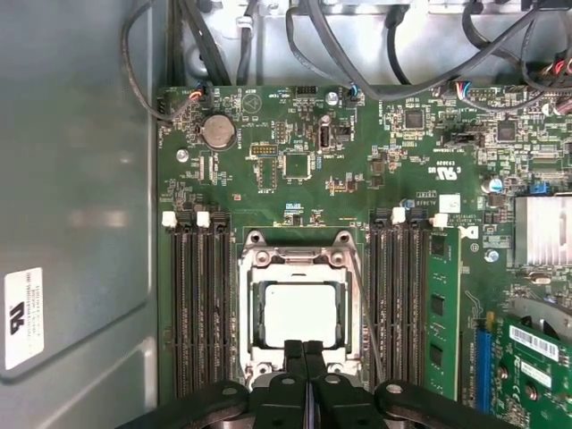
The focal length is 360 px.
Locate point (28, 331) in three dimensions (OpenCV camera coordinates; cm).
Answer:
(-8.6, 3.8, 11.8)

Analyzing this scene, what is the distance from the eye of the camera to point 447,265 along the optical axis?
0.647 feet

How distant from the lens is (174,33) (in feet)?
0.78

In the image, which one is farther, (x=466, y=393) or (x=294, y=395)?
(x=466, y=393)

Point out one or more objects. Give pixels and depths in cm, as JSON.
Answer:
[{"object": "cpu cover", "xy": [298, 264], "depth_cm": 21.7}]

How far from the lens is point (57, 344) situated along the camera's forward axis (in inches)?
5.22

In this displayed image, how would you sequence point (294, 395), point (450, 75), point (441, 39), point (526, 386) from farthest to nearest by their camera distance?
point (441, 39), point (450, 75), point (526, 386), point (294, 395)

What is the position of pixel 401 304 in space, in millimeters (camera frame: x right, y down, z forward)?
(73, 53, 220)

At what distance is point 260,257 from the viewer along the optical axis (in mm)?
218

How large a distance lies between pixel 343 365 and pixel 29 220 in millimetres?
183

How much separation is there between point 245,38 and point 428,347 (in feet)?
0.76

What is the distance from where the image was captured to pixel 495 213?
22.1cm

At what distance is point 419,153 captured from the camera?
222 mm

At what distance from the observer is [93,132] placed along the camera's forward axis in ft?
0.52

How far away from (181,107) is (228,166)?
0.145ft

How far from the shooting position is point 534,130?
221mm

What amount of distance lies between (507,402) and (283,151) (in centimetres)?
19.3

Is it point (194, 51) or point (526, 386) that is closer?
point (526, 386)
